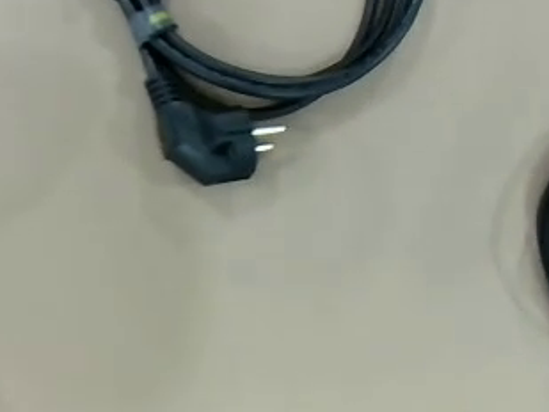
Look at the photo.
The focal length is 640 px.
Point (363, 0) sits 33.6 cm from the camera.
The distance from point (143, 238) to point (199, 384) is 7.8 cm.
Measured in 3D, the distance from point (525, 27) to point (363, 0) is 9.9 cm.
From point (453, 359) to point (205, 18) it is 22.3 cm.
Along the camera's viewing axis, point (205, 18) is 32.3 cm out.
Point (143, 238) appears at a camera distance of 31.2 cm.
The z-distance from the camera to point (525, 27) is 34.9 cm.
